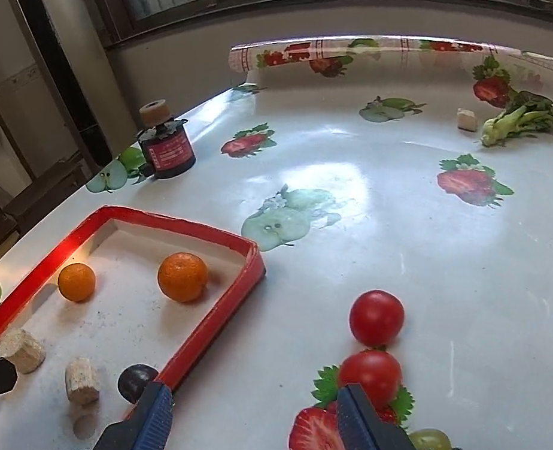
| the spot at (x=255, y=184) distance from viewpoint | 37.6 cm |
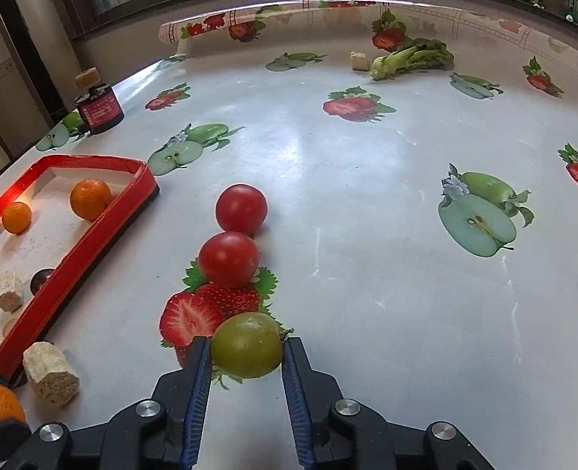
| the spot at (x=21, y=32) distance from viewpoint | 107.4 cm |
